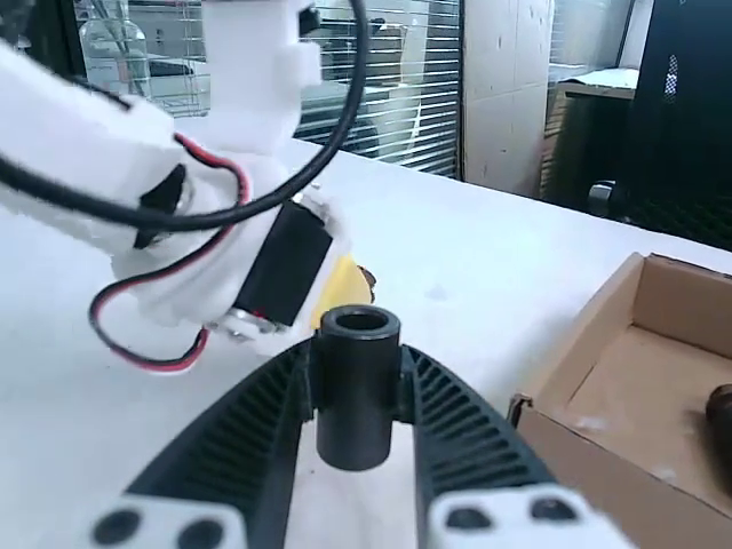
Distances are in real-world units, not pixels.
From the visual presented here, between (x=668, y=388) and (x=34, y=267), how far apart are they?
34.5cm

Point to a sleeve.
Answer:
(357,331)

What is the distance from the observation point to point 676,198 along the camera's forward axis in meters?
0.66

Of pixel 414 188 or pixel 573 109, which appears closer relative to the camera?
pixel 414 188

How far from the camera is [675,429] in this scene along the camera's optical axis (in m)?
0.21

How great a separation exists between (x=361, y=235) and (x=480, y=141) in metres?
0.89

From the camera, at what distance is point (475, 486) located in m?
0.08

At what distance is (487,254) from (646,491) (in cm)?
21.9

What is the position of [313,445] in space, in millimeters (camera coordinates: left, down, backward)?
(24, 64, -195)

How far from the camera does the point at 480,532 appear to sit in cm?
7.2

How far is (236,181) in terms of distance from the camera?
131 millimetres

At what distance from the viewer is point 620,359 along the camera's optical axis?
0.25m

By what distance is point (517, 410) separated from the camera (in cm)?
16.6

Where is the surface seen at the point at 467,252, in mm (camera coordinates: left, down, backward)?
(-63, -16, -356)

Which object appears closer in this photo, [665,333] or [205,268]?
[205,268]

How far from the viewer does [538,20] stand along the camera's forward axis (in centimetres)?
118.4

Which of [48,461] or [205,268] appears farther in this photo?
[48,461]

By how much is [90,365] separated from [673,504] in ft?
0.75
